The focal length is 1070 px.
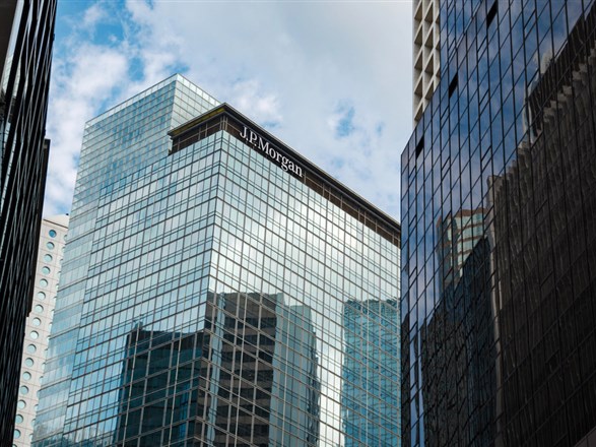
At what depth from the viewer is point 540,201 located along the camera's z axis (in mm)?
48445

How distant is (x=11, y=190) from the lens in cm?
4238

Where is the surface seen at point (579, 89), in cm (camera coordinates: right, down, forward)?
(1192, -566, 4515)

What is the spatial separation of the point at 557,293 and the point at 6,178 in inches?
890

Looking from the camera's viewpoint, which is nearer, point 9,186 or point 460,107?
point 9,186

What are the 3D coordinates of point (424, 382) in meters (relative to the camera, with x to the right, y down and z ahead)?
(7.78, 9.74, 65.42)

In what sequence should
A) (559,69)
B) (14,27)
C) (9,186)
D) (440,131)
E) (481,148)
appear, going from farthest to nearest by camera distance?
(440,131), (481,148), (559,69), (9,186), (14,27)

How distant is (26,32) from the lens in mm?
37606

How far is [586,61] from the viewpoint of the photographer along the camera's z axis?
44.7m

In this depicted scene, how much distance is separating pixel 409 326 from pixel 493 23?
70.9 feet

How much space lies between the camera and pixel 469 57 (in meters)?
65.3

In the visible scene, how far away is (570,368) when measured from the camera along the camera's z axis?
4189 cm

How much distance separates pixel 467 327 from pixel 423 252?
40.5 feet

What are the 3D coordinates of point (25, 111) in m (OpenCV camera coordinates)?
(-10.90, -4.49, 42.93)

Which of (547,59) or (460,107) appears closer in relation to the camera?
(547,59)

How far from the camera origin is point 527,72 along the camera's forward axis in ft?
173

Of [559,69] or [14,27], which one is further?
[559,69]

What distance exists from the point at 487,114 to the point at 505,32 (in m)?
4.61

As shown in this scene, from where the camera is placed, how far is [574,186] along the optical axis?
44.0 m

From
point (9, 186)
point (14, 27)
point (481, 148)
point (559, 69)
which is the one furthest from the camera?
point (481, 148)

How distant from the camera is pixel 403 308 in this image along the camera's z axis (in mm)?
73800

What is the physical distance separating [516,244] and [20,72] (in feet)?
84.2

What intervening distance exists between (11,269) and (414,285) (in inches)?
1124
